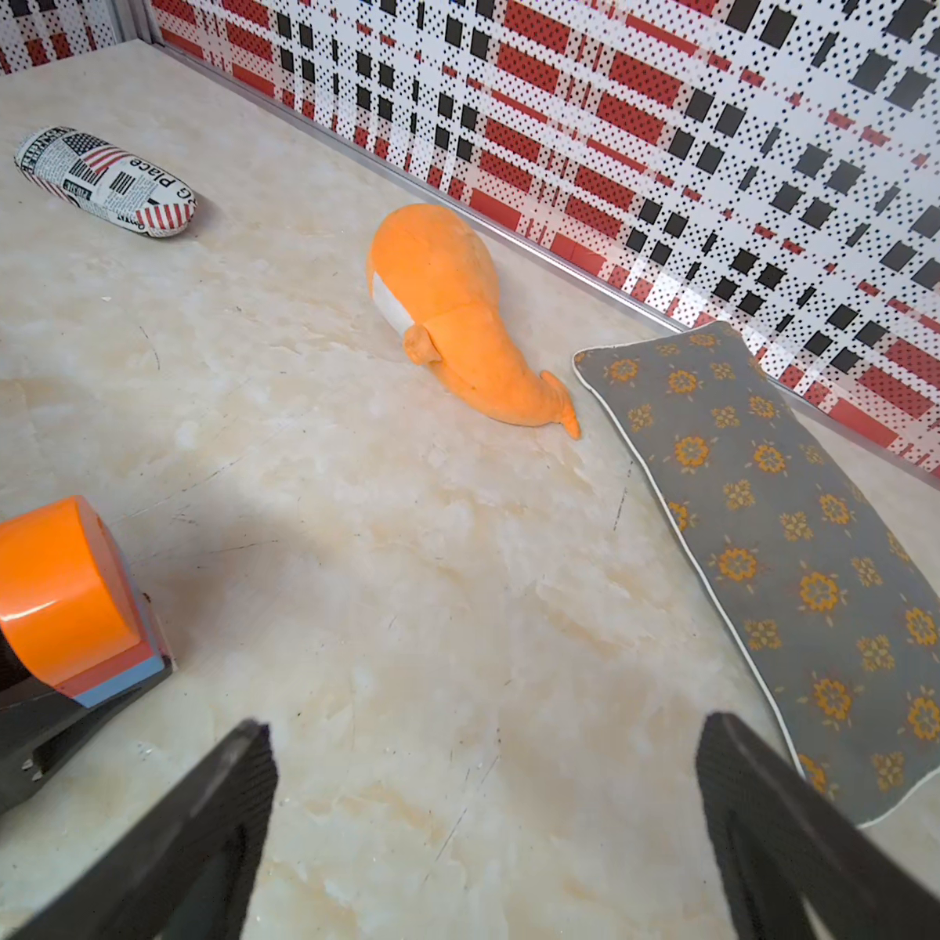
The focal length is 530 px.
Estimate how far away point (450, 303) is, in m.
0.41
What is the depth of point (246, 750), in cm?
8.7
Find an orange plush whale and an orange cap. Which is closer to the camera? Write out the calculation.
Orange plush whale: at (431, 272), depth ~ 40.9 cm
Orange cap: at (49, 556), depth ~ 19.2 cm
Compare the depths: 19.2 < 40.9
Closer: orange cap
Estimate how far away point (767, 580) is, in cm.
36.5
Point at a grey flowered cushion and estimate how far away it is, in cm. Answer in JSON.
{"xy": [885, 690], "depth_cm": 33.0}
